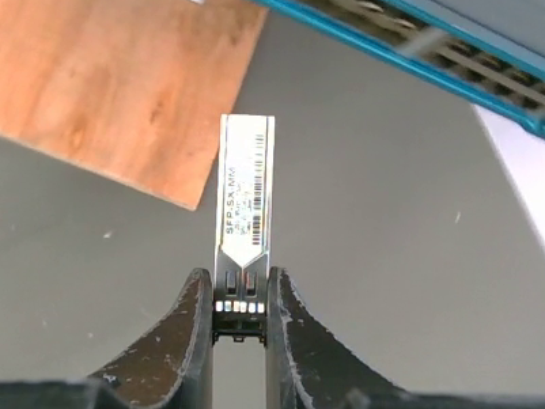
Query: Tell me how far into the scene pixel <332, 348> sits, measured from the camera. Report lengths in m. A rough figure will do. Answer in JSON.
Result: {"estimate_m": 0.09}
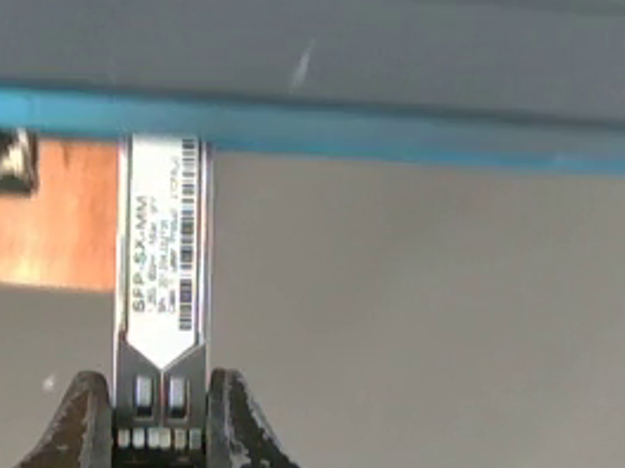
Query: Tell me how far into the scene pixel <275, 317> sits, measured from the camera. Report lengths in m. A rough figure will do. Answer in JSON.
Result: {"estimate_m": 0.43}
